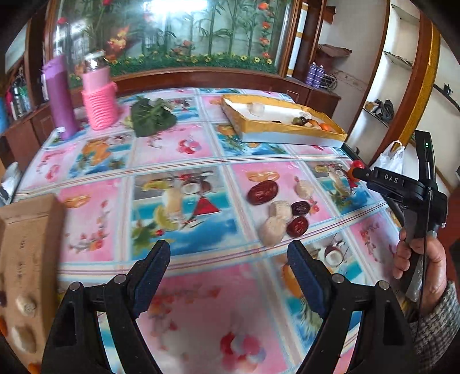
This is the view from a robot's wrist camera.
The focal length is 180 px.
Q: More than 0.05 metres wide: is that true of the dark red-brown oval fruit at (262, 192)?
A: nope
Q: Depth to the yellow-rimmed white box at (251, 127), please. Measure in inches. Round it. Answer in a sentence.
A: Looking through the camera, the yellow-rimmed white box at (251, 127) is about 12 inches away.
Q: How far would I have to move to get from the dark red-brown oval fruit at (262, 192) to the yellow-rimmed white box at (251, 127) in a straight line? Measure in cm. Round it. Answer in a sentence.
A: As the crow flies, the dark red-brown oval fruit at (262, 192) to the yellow-rimmed white box at (251, 127) is 14 centimetres.
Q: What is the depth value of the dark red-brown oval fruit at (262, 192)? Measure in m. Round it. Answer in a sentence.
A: The dark red-brown oval fruit at (262, 192) lies at roughly 0.22 metres from the camera.
